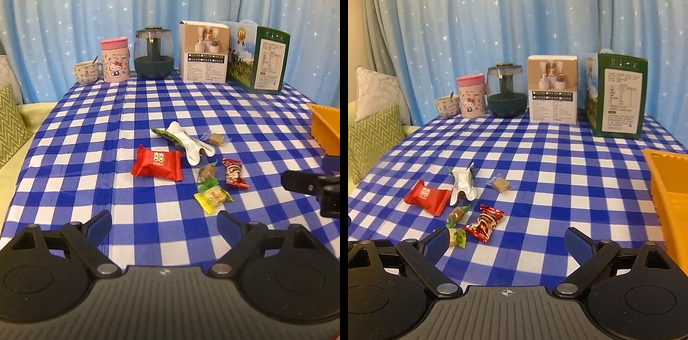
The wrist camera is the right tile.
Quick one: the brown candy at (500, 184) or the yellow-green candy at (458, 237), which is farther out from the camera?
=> The brown candy
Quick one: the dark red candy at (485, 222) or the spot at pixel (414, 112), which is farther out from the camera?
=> The spot at pixel (414, 112)
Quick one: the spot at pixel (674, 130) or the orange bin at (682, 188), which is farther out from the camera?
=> The spot at pixel (674, 130)
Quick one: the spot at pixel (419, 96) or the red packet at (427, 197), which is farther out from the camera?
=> The spot at pixel (419, 96)
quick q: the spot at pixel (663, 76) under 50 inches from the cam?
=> Yes
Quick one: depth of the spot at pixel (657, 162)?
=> 275 millimetres
